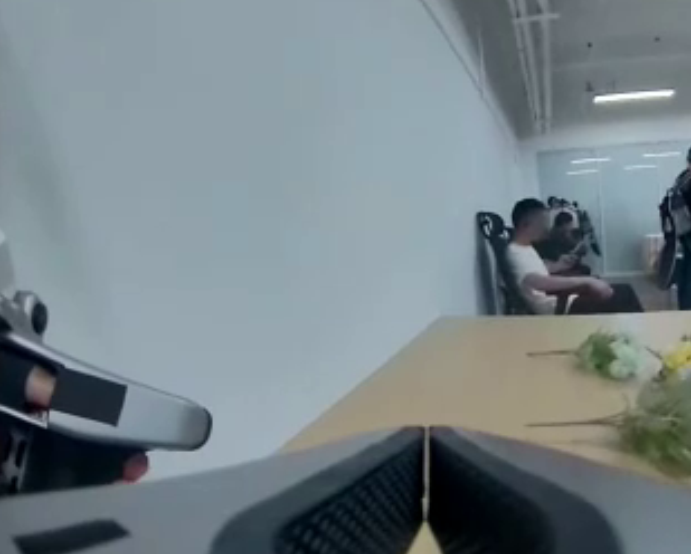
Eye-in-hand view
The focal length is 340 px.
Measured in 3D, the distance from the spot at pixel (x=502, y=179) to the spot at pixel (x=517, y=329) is 2273 mm.
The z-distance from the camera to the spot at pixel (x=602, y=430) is 402 mm.
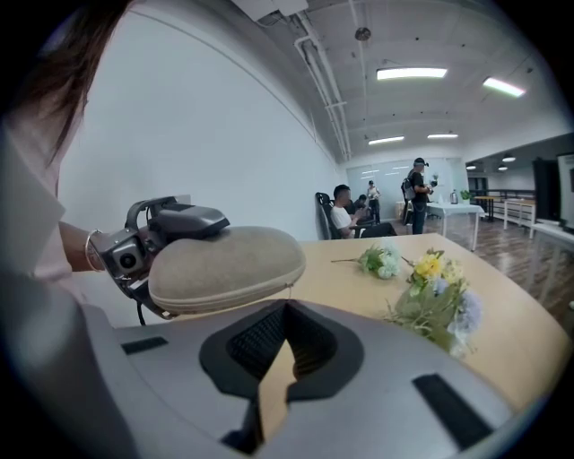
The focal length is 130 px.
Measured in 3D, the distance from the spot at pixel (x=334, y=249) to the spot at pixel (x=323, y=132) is 3101 mm.
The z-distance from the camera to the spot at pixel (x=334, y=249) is 725 mm.
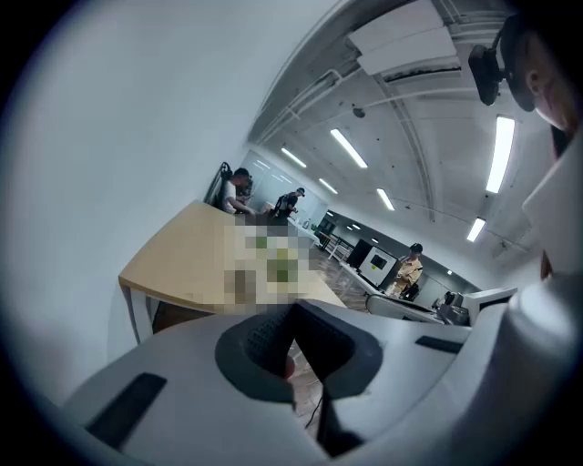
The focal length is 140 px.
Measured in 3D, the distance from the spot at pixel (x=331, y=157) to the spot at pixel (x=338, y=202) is 1909 mm.
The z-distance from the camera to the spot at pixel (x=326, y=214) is 5547 mm.
